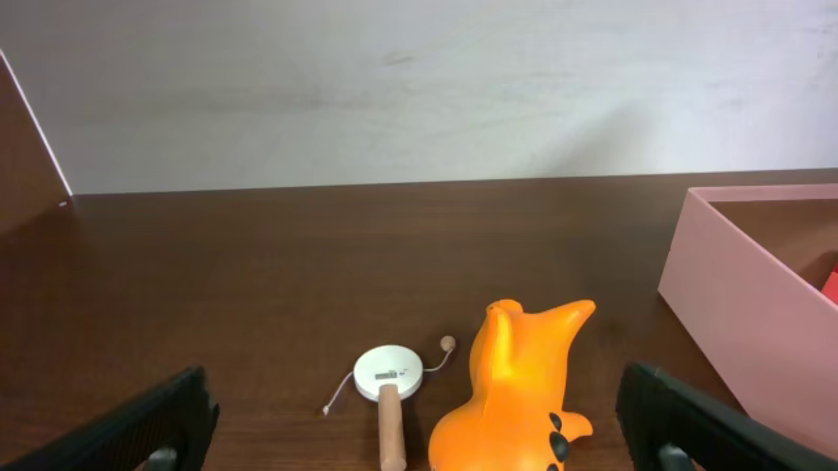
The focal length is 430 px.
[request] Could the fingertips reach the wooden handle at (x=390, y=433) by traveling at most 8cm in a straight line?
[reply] no
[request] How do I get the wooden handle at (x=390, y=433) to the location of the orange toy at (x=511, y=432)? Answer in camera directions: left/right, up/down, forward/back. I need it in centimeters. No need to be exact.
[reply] right: 6cm; up: 2cm; back: 5cm
